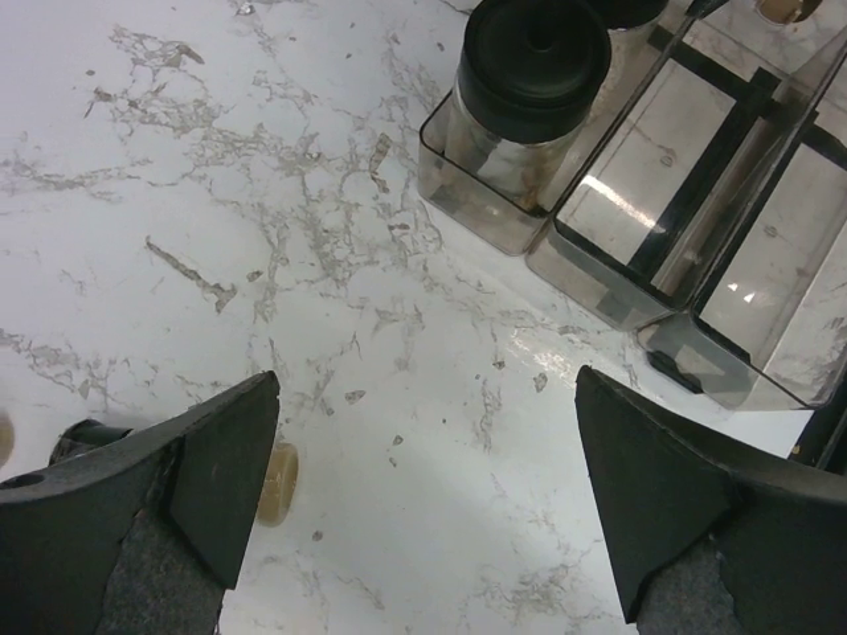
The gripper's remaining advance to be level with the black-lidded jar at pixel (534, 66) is 13 cm.
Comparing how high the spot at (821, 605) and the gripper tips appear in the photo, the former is lower.
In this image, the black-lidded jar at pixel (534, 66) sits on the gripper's right.
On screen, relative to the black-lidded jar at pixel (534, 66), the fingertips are lower.
